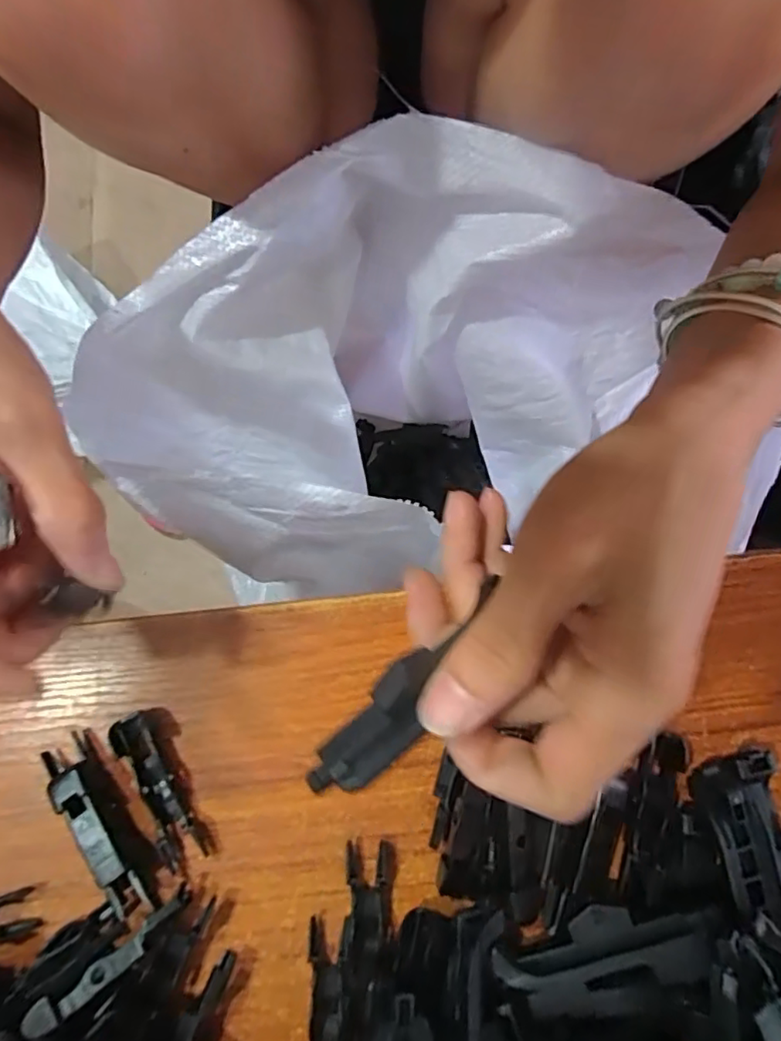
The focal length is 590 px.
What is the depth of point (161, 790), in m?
0.206
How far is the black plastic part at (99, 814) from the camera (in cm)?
20.5
